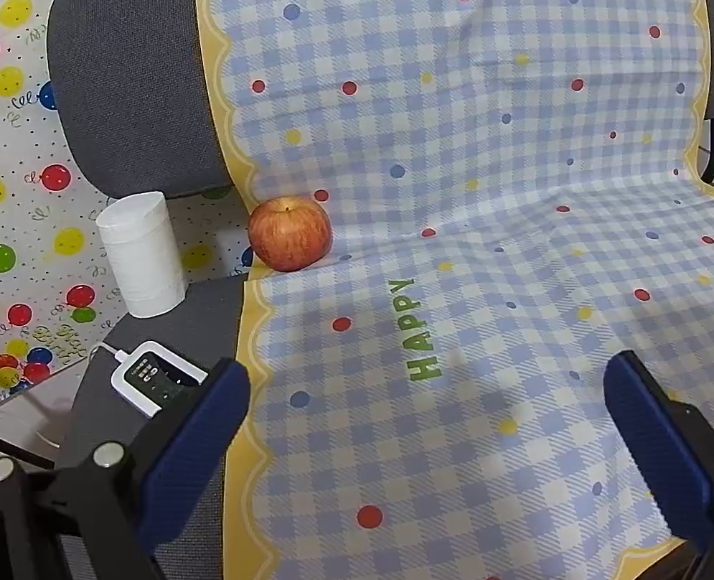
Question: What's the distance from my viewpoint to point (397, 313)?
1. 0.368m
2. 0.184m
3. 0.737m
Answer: 1

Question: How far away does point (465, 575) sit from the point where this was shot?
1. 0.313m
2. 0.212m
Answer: 2

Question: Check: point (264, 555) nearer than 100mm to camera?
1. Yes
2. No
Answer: 2

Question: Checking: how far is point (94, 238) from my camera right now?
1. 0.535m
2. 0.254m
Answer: 1

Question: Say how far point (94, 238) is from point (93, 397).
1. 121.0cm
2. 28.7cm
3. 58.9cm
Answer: 2

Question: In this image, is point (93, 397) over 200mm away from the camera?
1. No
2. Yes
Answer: 2

